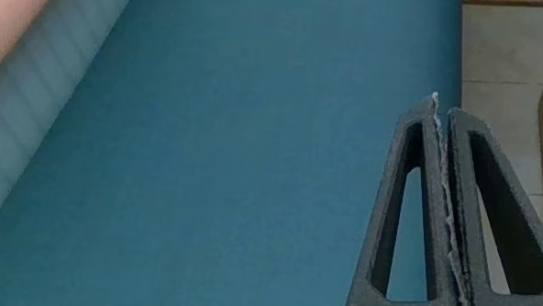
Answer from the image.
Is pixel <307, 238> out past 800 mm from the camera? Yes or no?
no

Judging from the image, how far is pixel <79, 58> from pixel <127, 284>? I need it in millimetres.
374 mm

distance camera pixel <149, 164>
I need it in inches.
29.9 in

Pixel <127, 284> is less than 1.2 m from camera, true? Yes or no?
yes

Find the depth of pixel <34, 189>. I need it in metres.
0.767 m

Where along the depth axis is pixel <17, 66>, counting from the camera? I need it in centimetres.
78.4 cm

